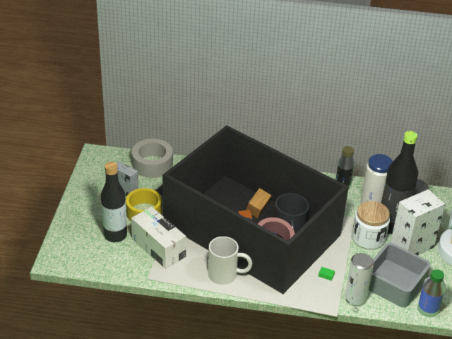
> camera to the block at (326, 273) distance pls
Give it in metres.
About 2.21 m
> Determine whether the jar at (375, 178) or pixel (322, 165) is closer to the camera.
The jar at (375, 178)
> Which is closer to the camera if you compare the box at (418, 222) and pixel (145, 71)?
The box at (418, 222)
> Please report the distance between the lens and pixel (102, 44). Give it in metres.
About 2.65 m
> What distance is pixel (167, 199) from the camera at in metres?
About 2.27 m
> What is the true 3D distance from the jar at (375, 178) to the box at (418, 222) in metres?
About 0.19 m
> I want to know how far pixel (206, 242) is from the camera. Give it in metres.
About 2.26 m
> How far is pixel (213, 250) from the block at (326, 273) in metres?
About 0.28 m
